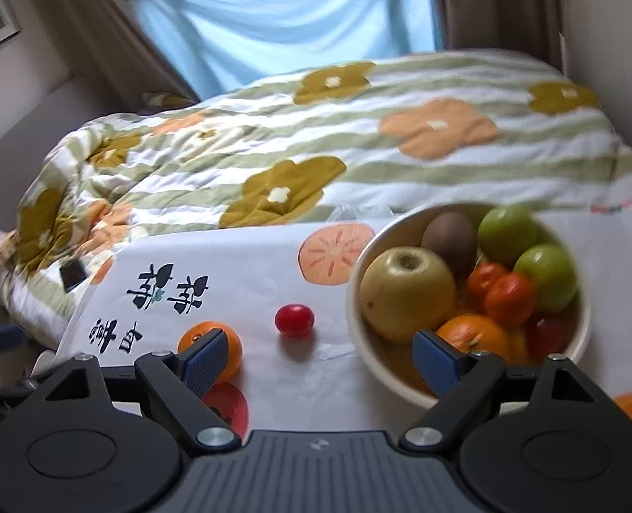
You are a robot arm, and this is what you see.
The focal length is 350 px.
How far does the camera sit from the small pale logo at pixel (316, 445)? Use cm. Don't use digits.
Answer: six centimetres
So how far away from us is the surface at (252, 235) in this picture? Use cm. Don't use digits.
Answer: forty-two centimetres
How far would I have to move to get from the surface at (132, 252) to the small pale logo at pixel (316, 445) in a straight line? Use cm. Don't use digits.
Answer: fifty centimetres
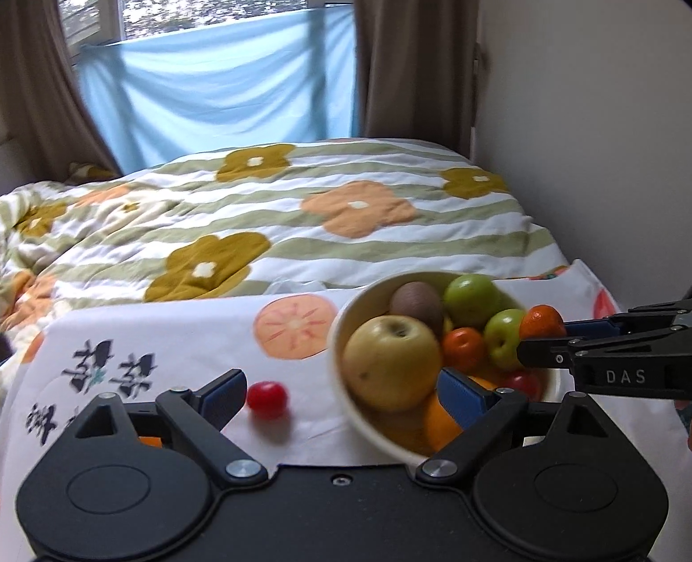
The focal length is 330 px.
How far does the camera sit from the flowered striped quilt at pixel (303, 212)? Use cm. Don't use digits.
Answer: eighty-three centimetres
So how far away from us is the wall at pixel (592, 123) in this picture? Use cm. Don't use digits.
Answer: sixty-five centimetres
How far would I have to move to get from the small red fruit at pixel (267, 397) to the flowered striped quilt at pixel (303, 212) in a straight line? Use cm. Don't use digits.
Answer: sixty-five centimetres
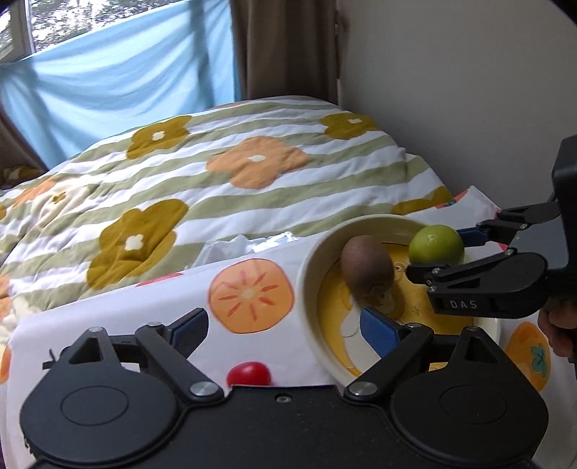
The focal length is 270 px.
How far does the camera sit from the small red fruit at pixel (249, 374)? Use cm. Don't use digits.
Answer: eighteen centimetres
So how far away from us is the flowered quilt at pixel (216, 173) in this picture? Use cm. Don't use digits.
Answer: seventy-two centimetres
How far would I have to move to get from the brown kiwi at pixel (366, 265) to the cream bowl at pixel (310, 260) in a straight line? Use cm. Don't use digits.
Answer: five centimetres
